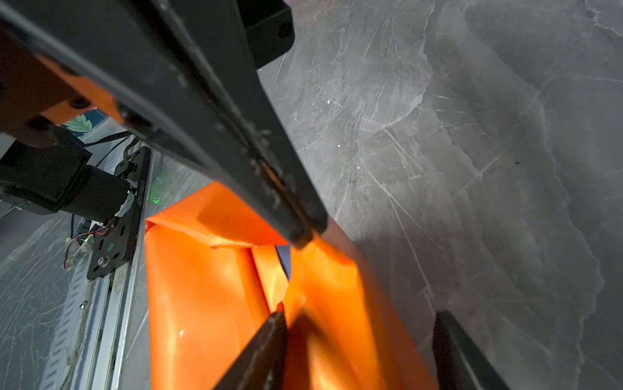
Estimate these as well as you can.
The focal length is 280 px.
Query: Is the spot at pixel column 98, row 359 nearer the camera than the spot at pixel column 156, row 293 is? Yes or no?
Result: no
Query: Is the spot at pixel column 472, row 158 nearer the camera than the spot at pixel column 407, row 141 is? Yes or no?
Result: yes
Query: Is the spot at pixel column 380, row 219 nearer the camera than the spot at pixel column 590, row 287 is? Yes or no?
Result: no
